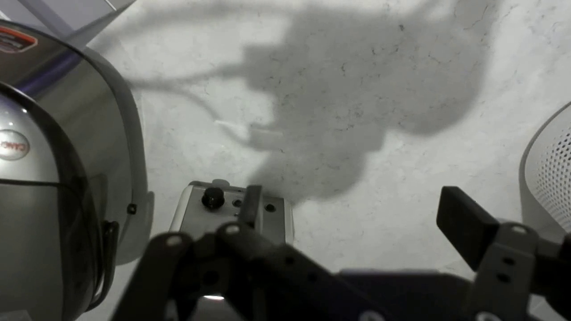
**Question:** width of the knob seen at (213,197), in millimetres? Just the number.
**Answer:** 28

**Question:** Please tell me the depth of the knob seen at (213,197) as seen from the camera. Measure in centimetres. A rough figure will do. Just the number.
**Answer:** 42

